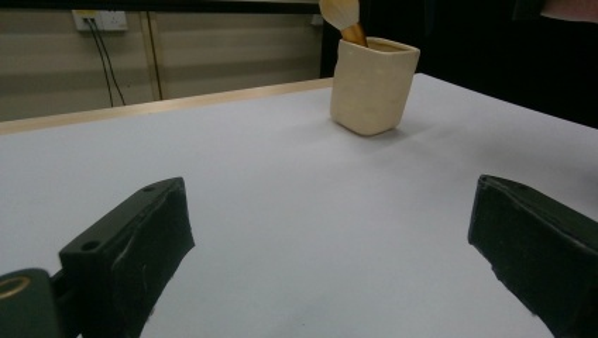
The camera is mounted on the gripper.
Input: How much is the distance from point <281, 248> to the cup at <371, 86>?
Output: 23 cm
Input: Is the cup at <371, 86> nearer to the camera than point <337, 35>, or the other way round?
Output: The cup at <371, 86>
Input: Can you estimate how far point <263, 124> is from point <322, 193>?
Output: 16 cm
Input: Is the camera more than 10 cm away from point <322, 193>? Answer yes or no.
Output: Yes
